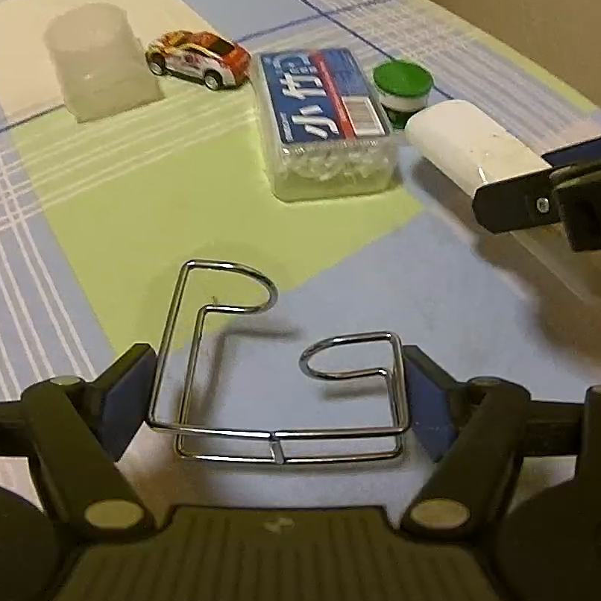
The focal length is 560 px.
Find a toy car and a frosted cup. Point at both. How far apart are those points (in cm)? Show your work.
Toy car: at (206, 58), depth ≈ 30.1 cm
Frosted cup: at (103, 75), depth ≈ 29.8 cm
Gap across the image ≈ 6.0 cm
Depth gap = 30.1 - 29.8 = 0.3 cm
Straight-line distance = √(gap across the image² + depth gap²) = √(6.0² + 0.3²) = 6.0 cm
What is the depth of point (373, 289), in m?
0.218
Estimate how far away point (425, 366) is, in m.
0.127
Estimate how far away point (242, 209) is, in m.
0.247
